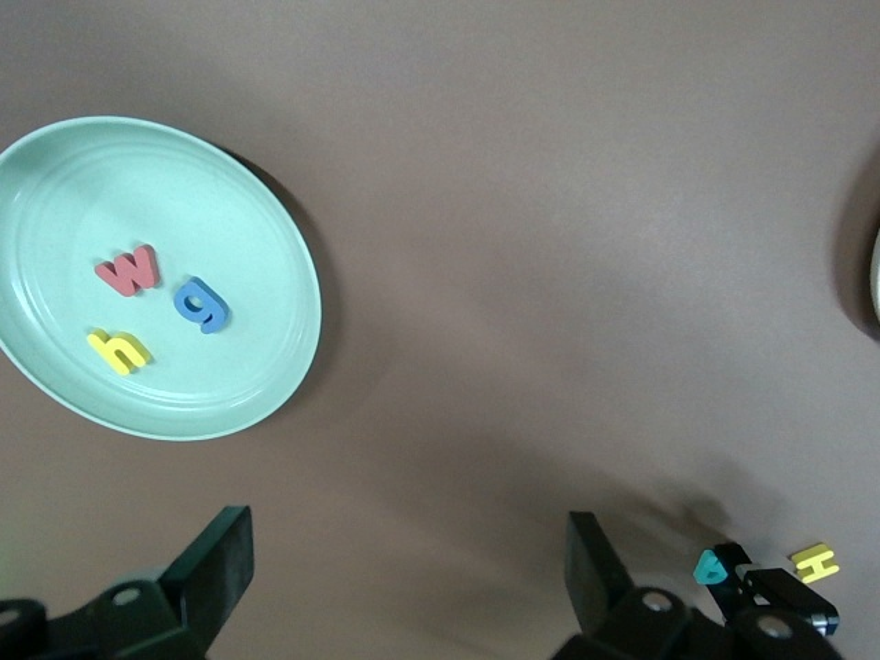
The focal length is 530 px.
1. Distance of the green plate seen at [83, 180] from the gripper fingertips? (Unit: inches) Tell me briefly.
The distance from the fingertips to the green plate seen at [83, 180] is 11.0 in.
